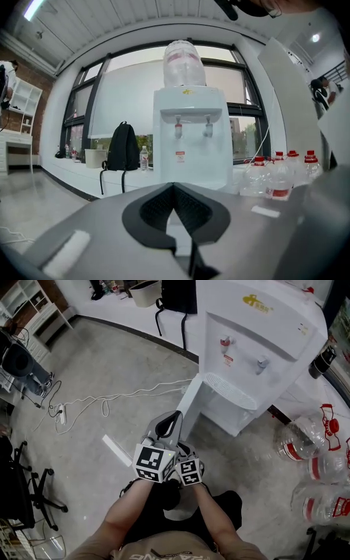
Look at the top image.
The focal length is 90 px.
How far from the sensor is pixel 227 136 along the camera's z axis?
1.013ft

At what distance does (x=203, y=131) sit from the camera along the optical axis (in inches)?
13.42

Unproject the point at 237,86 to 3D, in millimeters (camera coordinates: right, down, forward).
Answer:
(976, -838, 1116)

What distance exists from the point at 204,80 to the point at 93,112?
64.18 inches

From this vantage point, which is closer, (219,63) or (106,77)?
(219,63)

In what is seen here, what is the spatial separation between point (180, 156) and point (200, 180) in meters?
0.13

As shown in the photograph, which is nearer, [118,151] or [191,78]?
[191,78]

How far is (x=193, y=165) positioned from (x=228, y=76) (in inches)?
61.67

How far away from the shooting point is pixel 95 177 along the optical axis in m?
0.66

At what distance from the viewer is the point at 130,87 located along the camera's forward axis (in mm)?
1125

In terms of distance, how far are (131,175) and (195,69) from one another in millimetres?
862

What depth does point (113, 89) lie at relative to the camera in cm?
113.7

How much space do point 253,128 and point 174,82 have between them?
141.1 centimetres

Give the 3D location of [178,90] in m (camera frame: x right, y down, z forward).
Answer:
(0.015, -0.197, 0.329)

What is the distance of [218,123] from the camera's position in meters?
0.34

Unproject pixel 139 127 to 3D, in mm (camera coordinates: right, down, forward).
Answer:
(-445, -153, 1070)

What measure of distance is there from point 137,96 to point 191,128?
1101 millimetres

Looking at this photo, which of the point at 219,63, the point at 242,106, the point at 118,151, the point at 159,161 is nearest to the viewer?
the point at 159,161

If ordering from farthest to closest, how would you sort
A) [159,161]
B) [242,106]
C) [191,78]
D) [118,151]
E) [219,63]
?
[219,63], [242,106], [118,151], [191,78], [159,161]

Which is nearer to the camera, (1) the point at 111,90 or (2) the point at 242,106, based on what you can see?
(2) the point at 242,106

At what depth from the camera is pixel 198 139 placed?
34.3 cm

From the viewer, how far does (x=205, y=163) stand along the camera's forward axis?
0.33 metres

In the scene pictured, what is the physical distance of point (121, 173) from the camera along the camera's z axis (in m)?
0.68
